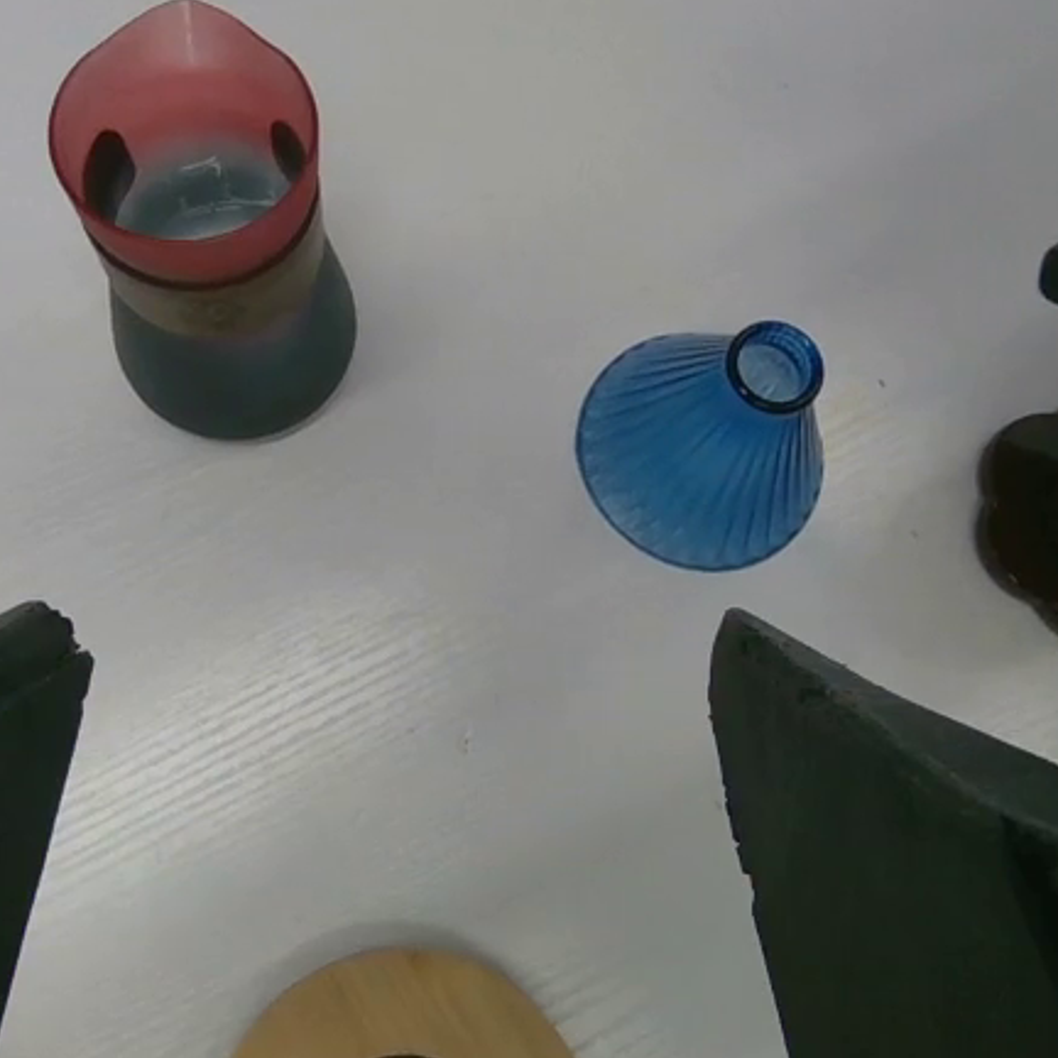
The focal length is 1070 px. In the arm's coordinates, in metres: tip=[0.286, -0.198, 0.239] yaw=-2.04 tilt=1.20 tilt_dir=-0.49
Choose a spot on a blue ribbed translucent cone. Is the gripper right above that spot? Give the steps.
Blue ribbed translucent cone: pixel (694, 434)
Spot straight below the gripper: (381, 756)
Offset right in the image: about 0.102 m
Offset up in the image: about 0.102 m
Image right, in the arm's axes = (cos(yaw), sin(yaw)) = (cos(-2.04), sin(-2.04)) = (-0.452, -0.892)
Image up, in the arm's axes = (-sin(yaw), cos(yaw)) = (0.892, -0.452)
Move = offset right * image right + offset up * image up = 0.102 * (-0.452, -0.892) + 0.102 * (0.892, -0.452) = (0.045, -0.137) m
Goal = tip + move = (0.286, -0.198) + (0.045, -0.137) = (0.331, -0.335) m
Length of the move = sqrt(0.045^2 + (-0.137)^2) = 0.144 m
Lined up (within 0.02 m)? 0.144 >= 0.02, so no
